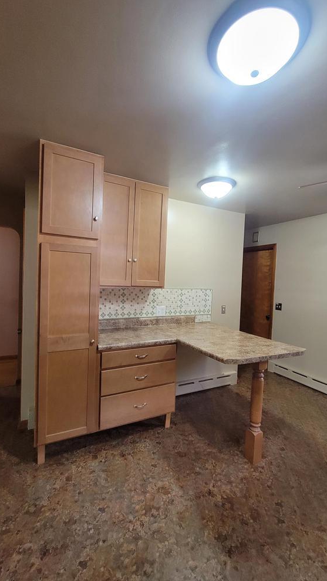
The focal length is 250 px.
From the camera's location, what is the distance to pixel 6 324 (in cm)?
416

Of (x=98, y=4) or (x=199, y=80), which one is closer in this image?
(x=98, y=4)

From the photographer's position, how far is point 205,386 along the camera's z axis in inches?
129

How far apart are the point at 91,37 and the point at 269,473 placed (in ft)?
9.18

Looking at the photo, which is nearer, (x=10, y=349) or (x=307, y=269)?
(x=307, y=269)

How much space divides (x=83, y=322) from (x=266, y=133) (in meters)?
1.86

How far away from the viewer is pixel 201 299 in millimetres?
3224

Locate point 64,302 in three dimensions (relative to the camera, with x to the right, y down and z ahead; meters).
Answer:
(-0.75, 0.09, 1.86)

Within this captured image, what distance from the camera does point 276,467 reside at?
1.92 meters

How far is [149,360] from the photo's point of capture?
2.19 metres

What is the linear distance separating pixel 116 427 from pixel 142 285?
1.40 meters

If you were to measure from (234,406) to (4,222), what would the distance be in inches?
142

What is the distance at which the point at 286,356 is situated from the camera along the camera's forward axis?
1.83 m

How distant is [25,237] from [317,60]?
232 cm

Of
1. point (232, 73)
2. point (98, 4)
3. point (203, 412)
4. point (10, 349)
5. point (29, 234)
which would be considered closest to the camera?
point (98, 4)

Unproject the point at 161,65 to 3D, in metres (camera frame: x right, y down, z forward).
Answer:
(-0.01, -1.03, 1.12)

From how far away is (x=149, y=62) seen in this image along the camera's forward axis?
1108mm

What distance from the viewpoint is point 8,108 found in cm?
143

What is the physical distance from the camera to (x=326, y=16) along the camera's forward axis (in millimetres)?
896

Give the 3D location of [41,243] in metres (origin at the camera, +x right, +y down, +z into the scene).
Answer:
(-0.87, -0.33, 1.77)

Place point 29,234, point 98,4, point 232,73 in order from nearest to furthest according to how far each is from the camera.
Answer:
point 98,4 < point 232,73 < point 29,234

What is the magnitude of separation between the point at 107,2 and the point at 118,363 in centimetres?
204

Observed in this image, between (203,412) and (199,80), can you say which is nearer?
(199,80)
